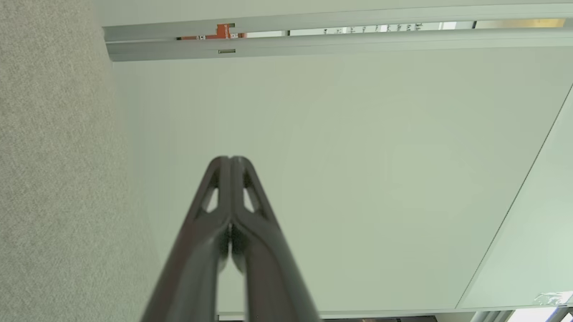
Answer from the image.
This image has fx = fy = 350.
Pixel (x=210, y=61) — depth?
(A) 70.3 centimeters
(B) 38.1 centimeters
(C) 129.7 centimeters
A
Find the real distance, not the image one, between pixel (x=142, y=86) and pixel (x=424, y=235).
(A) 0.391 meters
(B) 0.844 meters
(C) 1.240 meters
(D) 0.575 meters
B
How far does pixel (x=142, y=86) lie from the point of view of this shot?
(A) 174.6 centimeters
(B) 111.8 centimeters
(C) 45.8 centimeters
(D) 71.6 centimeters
D
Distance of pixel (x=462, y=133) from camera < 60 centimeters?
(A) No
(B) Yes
A
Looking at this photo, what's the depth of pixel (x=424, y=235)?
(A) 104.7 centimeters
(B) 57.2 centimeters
A
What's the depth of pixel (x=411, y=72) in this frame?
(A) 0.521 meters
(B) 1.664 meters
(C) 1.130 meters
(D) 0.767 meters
D
